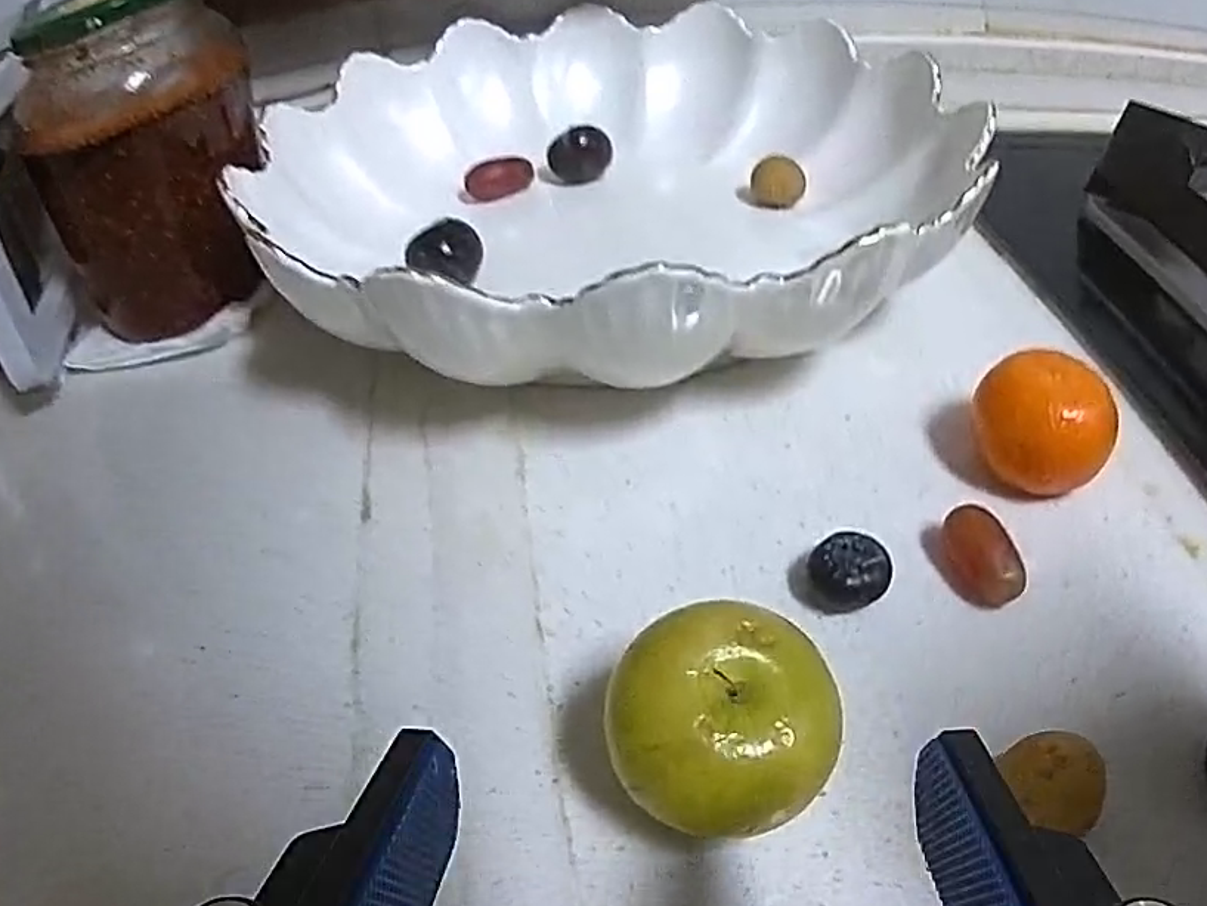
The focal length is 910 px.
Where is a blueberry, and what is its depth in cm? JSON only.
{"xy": [847, 571], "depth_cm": 22.6}
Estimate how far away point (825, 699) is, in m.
0.17
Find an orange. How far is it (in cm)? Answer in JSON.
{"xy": [1045, 411], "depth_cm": 24.2}
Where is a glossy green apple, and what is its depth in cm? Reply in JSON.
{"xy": [724, 711], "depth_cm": 16.5}
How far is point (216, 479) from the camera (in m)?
0.28
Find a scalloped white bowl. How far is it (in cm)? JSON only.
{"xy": [641, 278], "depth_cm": 21.2}
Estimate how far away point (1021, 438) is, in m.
0.24
